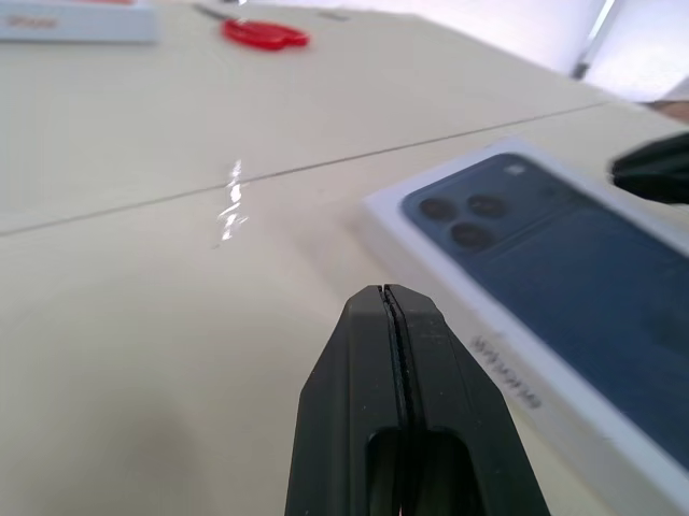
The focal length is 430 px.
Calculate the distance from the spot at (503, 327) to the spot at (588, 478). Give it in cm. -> 4.6 centimeters
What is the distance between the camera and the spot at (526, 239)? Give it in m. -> 0.161 meters
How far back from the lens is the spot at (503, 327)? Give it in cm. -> 13.0 centimeters
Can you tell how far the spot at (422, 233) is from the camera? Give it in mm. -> 161 millimeters
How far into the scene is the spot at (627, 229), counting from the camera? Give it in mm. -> 176 millimeters
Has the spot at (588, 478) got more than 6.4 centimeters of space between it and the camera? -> Yep
